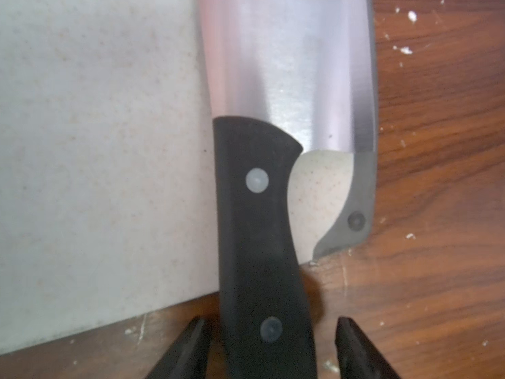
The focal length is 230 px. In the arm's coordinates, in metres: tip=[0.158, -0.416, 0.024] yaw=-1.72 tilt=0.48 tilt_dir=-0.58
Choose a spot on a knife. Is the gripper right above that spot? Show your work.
Knife: pixel (284, 59)
Where the gripper would land: (272, 318)
Offset right in the image ≈ 0.005 m
Offset up in the image ≈ 0.097 m
Image right, in the arm's axes = (cos(yaw), sin(yaw)) = (cos(-1.72), sin(-1.72)) = (-0.149, -0.989)
Image up, in the arm's axes = (-sin(yaw), cos(yaw)) = (0.989, -0.149)
Move = offset right * image right + offset up * image up = 0.005 * (-0.149, -0.989) + 0.097 * (0.989, -0.149) = (0.095, -0.019) m
Goal = tip + move = (0.158, -0.416) + (0.095, -0.019) = (0.253, -0.435) m
Length of the move = sqrt(0.095^2 + (-0.019)^2) = 0.097 m
Lined up (within 0.02 m)? 0.097 >= 0.02, so no
